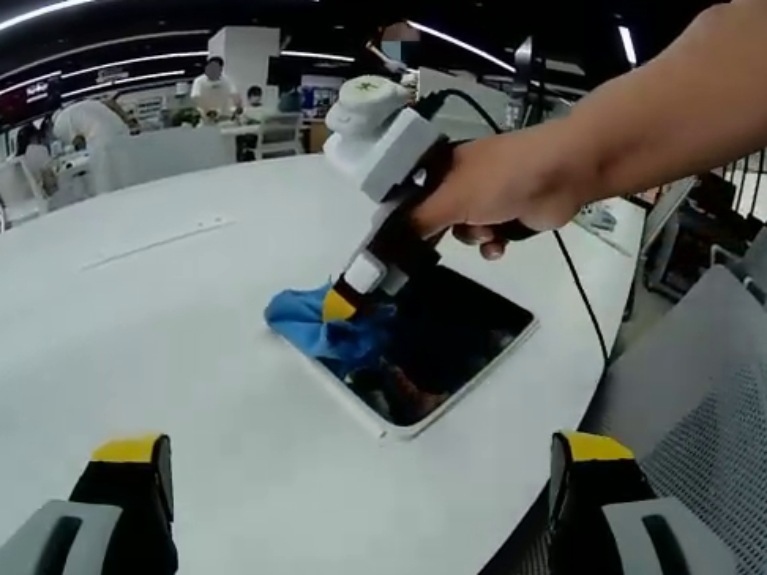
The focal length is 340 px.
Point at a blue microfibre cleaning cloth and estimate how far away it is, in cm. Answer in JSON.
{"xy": [349, 345], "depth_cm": 28.8}
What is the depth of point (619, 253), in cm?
60.0
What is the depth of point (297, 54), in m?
4.604
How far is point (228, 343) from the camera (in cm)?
31.1
